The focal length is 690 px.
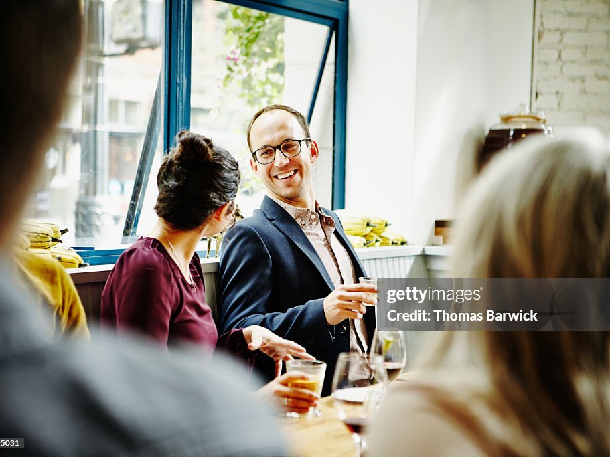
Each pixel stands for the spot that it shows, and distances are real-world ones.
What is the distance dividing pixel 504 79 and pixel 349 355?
3438mm

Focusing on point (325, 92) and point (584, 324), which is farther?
point (325, 92)

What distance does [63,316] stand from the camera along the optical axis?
181 centimetres

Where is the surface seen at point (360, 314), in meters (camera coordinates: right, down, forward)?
(0.17, 0.27, 2.16)

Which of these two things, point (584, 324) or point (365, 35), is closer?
point (584, 324)

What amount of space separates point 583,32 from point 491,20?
69cm

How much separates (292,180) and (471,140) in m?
1.88

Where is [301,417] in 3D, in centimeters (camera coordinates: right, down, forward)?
(-1, 41, 148)

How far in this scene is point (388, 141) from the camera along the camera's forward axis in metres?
3.83

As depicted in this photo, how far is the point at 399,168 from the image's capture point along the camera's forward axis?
12.4ft

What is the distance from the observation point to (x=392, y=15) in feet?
12.4

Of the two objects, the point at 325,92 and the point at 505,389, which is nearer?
the point at 505,389

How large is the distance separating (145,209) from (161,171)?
1051mm

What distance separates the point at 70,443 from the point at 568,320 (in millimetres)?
636

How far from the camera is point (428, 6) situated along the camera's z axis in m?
3.74

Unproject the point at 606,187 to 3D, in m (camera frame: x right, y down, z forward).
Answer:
(0.34, -0.05, 0.78)

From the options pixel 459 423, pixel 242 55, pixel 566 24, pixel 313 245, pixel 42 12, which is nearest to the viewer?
pixel 42 12

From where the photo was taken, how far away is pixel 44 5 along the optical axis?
1.04ft

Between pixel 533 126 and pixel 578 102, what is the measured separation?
2.21ft

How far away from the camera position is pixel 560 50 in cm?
436

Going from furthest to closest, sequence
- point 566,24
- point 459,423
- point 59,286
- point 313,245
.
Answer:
point 566,24, point 313,245, point 59,286, point 459,423

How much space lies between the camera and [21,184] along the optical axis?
33 cm

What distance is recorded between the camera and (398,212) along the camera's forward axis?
3.81 metres
